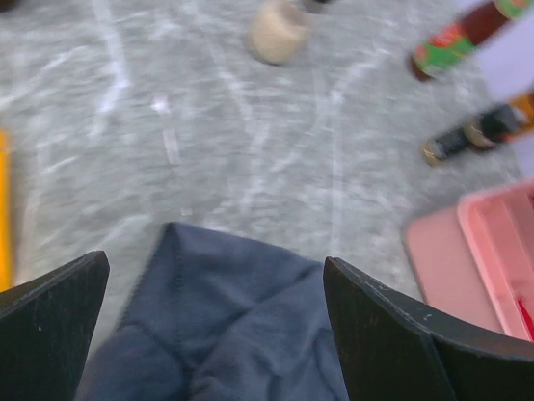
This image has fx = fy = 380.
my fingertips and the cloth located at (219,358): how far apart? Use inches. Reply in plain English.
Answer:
The distance from the fingertips to the cloth located at (219,358) is 5.8 in.
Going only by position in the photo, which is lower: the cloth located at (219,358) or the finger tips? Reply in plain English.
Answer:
The cloth located at (219,358) is lower in the photo.
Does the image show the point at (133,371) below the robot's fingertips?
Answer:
Yes.
